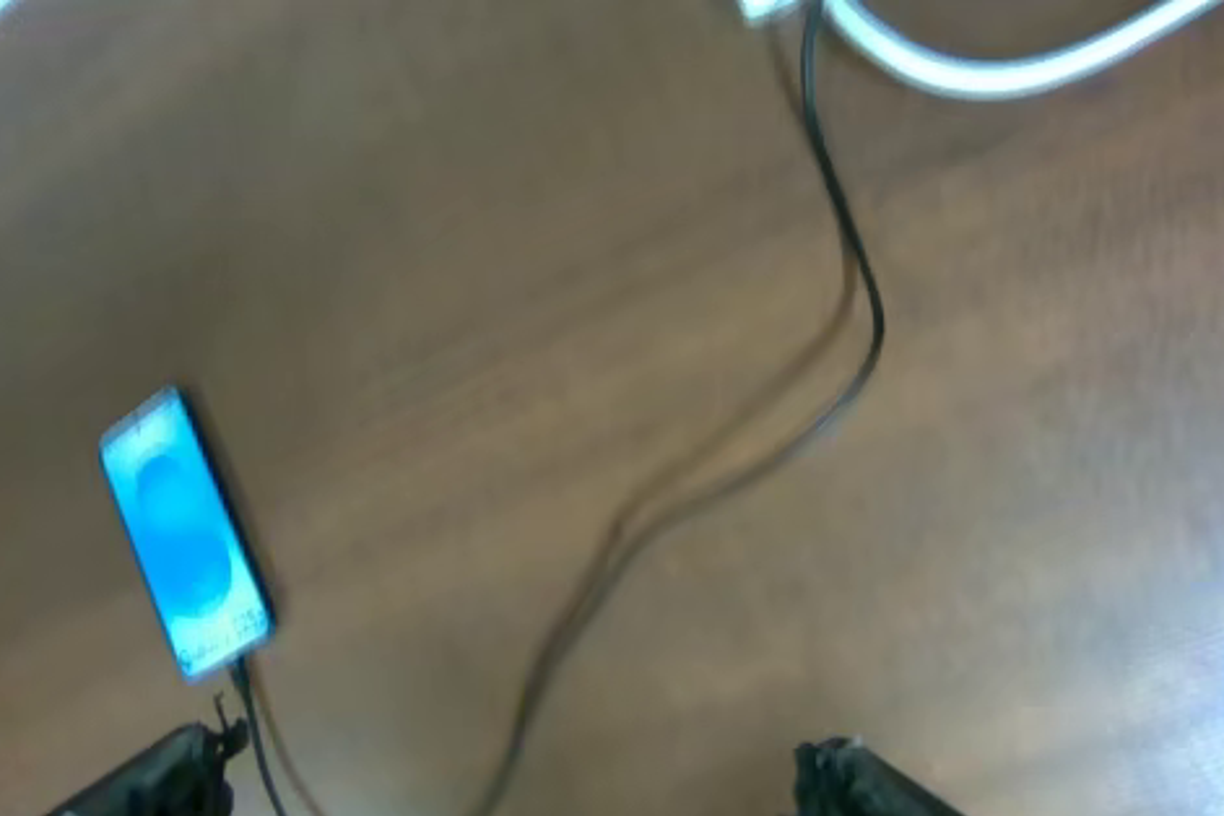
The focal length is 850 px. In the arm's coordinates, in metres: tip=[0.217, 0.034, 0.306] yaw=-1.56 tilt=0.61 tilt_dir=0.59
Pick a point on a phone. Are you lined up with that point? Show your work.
Phone: at (204, 580)
Where the gripper would land if it went straight down: (768, 591)
Offset right in the picture ~ -0.316 m
Offset up in the picture ~ -0.003 m
Picture right, in the arm's axes = (cos(yaw), sin(yaw)) = (cos(-1.56), sin(-1.56)) = (0.011, -1.000)
Picture up, in the arm's axes = (-sin(yaw), cos(yaw)) = (1.000, 0.011)
Move = offset right * picture right + offset up * picture up = -0.316 * (0.011, -1.000) + (-0.003) * (1.000, 0.011) = (-0.006, 0.316) m
Goal = tip + move = (0.217, 0.034) + (-0.006, 0.316) = (0.211, 0.350) m
Distance to move = sqrt((-0.006)**2 + 0.316**2) = 0.316 m
Lined up (within 0.02 m)? 0.316 >= 0.02, so no
